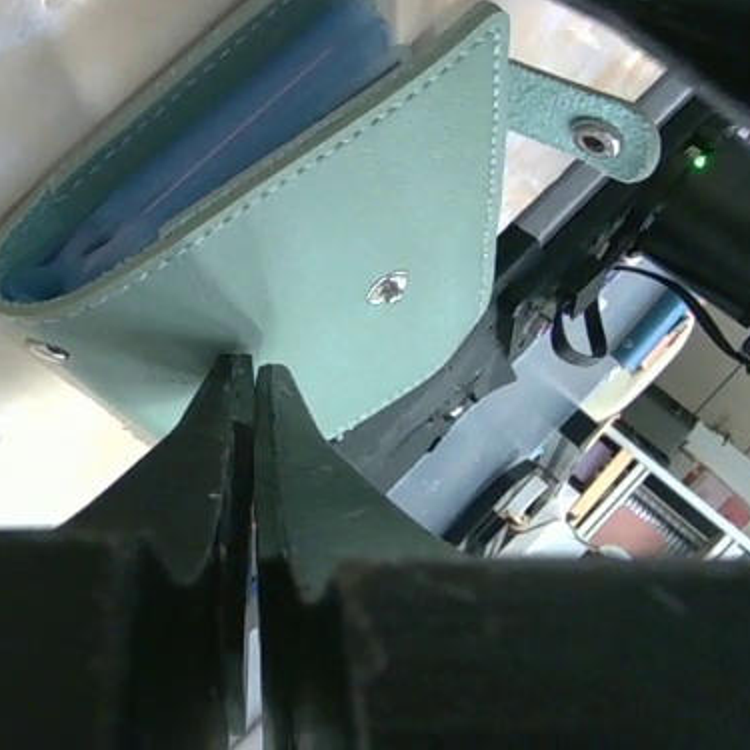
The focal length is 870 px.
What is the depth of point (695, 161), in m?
0.34
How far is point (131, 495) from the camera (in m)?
0.09
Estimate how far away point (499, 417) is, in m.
0.53
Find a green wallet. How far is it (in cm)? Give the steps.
Location: (321, 269)
Endpoints: (103, 401), (506, 27)
Apparent size = √((506 - 103)² + (401 - 27)²) = 550 px
Physical size ≈ 7.8 cm
Distance from the camera = focal length × physical size / apparent size = 870 × 7.8 / 550 = 12.3 cm
